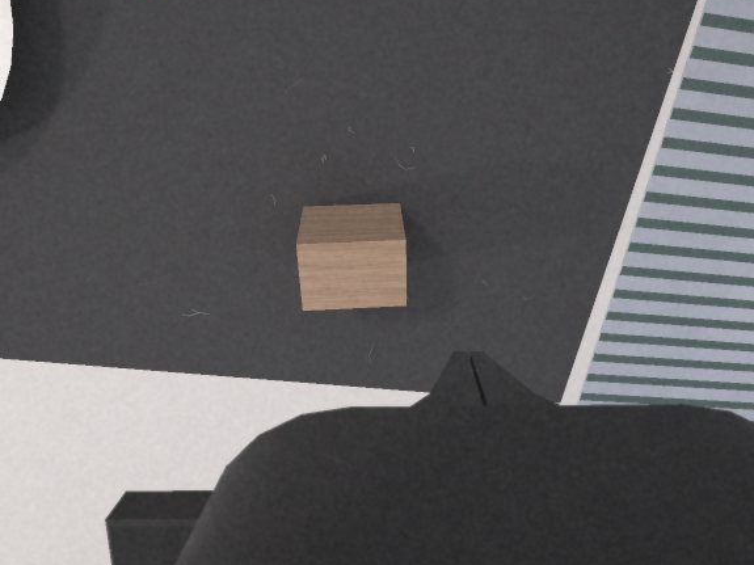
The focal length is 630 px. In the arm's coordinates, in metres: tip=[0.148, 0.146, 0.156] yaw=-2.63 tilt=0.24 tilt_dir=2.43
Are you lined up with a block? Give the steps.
Block: at (352, 257)
Where the gripper would land: (409, 149)
Gap right in the image ≈ -0.024 m
Gap up in the image ≈ -0.030 m
Image right, in the arm's axes = (cos(yaw), sin(yaw)) = (cos(-2.63), sin(-2.63)) = (-0.872, -0.490)
Image up, in the arm's axes = (-sin(yaw), cos(yaw)) = (0.490, -0.872)
Move = gap right × image right + gap up × image up = -0.024 × (-0.872, -0.490) + (-0.030) × (0.490, -0.872) = (0.006, 0.038) m
New position = tip + move = (0.148, 0.146) + (0.006, 0.038) = (0.154, 0.184) m
Distance to move = √(0.006² + 0.038²) = 0.038 m
Lined up (within 0.02 m)? 0.038 ≥ 0.02, so no
